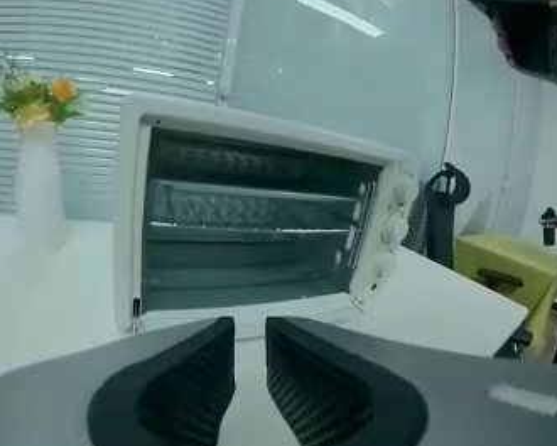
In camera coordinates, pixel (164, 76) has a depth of 52.2 centimetres.
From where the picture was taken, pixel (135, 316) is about 25.3 centimetres away.
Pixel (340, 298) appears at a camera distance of 40.3 centimetres.
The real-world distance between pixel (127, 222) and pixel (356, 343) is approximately 21.7 centimetres.
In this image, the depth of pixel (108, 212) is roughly 55.9 centimetres.
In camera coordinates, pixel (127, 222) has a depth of 21.4 centimetres.
